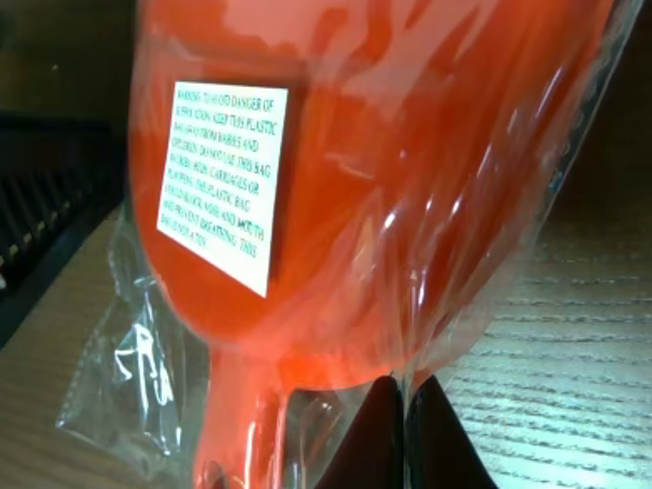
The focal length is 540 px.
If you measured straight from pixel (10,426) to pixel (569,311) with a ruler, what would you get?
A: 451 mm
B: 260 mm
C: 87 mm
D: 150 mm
B

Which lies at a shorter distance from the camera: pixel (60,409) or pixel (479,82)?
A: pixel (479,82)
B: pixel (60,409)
A

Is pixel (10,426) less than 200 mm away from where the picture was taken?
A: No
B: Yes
A

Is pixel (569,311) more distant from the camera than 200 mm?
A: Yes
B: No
B

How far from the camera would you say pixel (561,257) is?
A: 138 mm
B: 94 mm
A

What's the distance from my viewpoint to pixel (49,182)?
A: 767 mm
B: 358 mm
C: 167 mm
C

